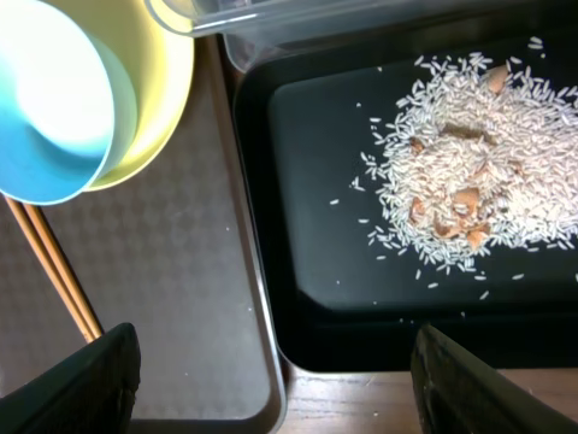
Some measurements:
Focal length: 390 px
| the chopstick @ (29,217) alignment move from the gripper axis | 19 centimeters left, 6 centimeters down |
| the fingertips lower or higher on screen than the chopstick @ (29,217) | lower |
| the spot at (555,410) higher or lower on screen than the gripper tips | lower |
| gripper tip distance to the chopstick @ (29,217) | 29 centimeters |
